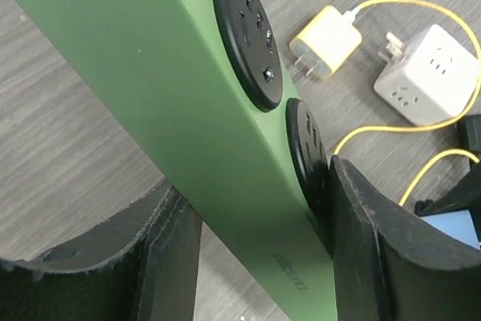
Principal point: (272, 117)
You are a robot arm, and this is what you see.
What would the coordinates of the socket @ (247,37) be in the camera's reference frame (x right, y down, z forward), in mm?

(-6, -18, 97)

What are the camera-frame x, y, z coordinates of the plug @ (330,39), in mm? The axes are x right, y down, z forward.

(46, -62, 348)

